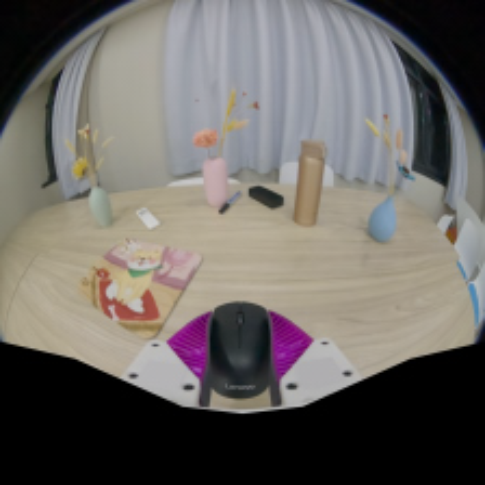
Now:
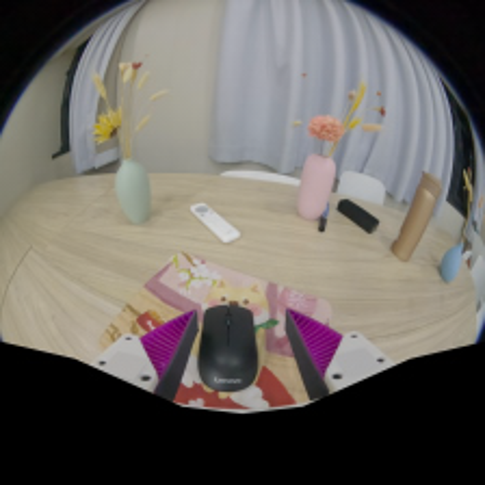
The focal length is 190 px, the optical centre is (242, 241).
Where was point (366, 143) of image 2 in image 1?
[305, 133]
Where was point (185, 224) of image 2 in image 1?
[131, 222]
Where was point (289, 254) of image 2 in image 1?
[188, 230]
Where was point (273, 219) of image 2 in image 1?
[189, 211]
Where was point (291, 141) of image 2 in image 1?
[228, 147]
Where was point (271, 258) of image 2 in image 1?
[175, 234]
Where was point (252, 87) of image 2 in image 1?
[192, 107]
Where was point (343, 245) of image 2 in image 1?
[237, 220]
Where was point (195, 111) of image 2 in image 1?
[152, 135]
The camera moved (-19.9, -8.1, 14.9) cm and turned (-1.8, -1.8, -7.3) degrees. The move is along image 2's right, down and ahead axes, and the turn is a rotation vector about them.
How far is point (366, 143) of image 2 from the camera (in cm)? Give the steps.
Same point in image 1: (305, 133)
Lens distortion: too large to triangulate
Estimated depth ≈ 76.2 cm
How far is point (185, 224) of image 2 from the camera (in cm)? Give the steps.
Same point in image 1: (131, 222)
Lens distortion: too large to triangulate
Estimated depth ≈ 37.2 cm
